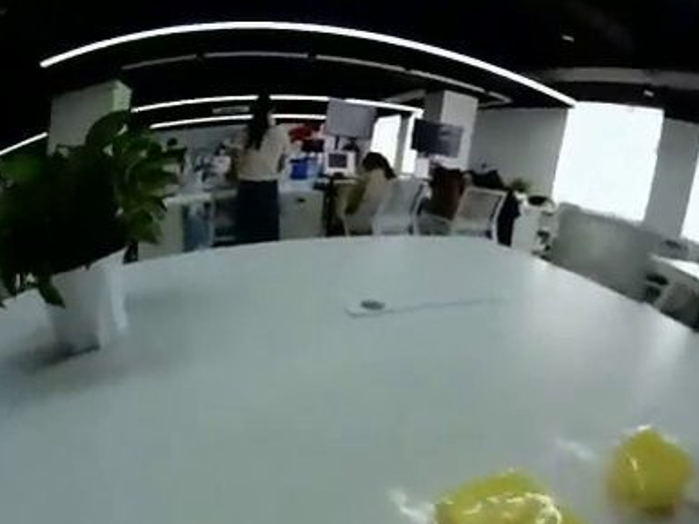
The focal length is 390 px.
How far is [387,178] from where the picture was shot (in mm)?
3001

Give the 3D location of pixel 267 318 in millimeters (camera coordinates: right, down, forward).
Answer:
(-125, 79, 572)

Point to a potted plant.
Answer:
(75, 231)

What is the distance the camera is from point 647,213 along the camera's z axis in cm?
384.8

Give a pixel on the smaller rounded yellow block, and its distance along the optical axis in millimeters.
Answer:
(649,468), 197 millimeters

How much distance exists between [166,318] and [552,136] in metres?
6.051

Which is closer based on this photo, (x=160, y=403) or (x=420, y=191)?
(x=160, y=403)

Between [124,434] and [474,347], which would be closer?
[124,434]

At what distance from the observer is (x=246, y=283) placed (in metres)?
0.734

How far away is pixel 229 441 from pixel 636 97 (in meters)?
5.639

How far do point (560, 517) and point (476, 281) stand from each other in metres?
0.652

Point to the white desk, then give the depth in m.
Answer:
(265,403), 0.362 m

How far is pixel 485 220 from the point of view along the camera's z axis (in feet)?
10.586

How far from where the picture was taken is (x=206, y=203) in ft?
10.265

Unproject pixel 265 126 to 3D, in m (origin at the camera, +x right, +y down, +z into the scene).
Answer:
(-0.640, -1.004, 2.639)

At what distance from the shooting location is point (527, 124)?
18.449 feet

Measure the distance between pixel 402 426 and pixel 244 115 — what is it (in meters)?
7.603

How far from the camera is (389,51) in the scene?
4796 mm

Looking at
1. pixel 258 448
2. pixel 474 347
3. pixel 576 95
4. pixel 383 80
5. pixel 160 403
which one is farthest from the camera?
pixel 383 80

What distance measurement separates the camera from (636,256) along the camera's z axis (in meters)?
1.350
